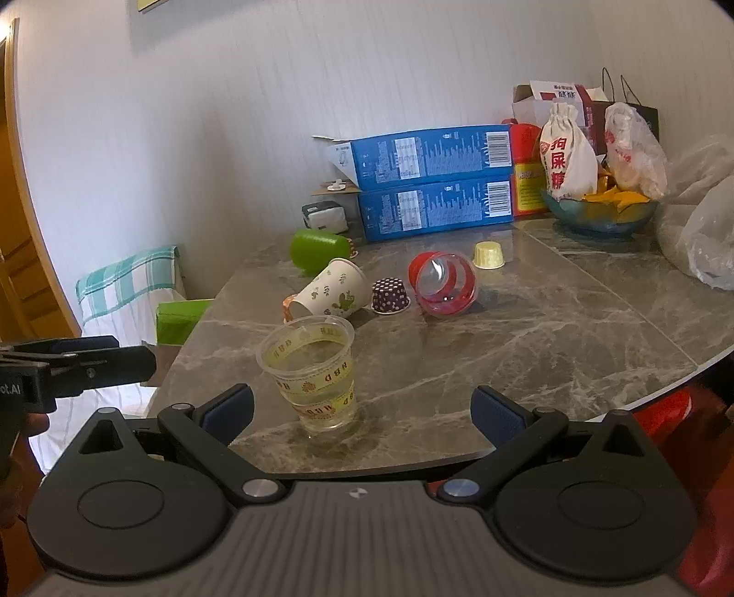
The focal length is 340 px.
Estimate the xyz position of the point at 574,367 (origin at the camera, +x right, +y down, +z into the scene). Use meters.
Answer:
(0.196, 0.056, 0.273)

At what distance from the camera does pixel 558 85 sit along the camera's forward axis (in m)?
0.66

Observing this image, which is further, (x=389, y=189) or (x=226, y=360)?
(x=389, y=189)

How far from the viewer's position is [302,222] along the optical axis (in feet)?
3.07

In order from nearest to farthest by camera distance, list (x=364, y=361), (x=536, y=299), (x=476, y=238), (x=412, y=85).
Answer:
(x=364, y=361) < (x=536, y=299) < (x=476, y=238) < (x=412, y=85)

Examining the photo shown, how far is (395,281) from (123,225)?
0.98m

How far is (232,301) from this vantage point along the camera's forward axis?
571mm

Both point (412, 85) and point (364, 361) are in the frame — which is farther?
point (412, 85)

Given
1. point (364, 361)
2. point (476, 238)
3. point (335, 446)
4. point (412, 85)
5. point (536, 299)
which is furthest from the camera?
point (412, 85)

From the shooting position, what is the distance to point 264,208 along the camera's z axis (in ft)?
2.98

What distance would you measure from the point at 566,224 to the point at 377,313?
46.2 centimetres

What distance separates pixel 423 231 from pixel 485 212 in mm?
137

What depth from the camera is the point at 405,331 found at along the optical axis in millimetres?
388

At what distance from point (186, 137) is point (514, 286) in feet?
3.04

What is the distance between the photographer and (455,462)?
224 millimetres

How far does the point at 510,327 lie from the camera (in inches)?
13.87

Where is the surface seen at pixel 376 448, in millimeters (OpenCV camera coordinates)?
(9, 110, 250)

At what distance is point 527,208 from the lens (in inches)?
26.72

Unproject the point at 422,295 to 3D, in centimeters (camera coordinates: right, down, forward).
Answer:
(6.5, -1.4, 38.0)

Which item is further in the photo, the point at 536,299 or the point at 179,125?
the point at 179,125

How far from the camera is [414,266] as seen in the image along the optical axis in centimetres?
42.1

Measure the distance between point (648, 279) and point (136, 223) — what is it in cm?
128.2
